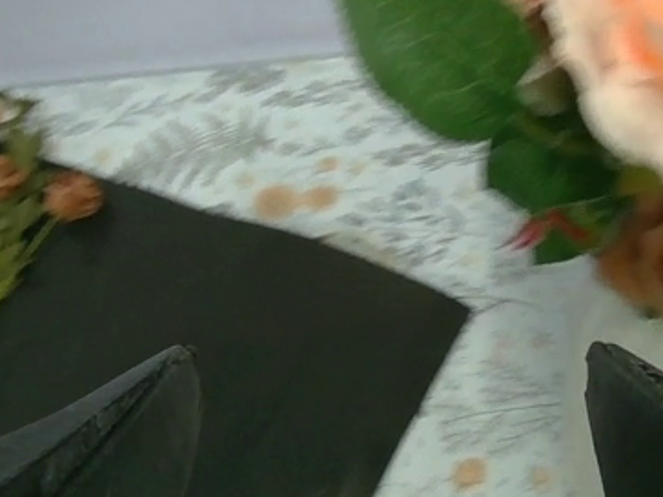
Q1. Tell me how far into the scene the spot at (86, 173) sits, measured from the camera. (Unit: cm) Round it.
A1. Approx. 75 cm.

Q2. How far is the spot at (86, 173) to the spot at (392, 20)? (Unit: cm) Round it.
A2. Approx. 63 cm.

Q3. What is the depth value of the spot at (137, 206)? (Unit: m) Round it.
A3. Approx. 0.71 m.

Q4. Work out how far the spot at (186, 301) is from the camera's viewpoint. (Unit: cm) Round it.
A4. Approx. 63 cm.

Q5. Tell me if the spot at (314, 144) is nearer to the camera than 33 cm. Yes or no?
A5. No.

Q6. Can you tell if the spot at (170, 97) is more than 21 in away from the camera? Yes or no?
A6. Yes.

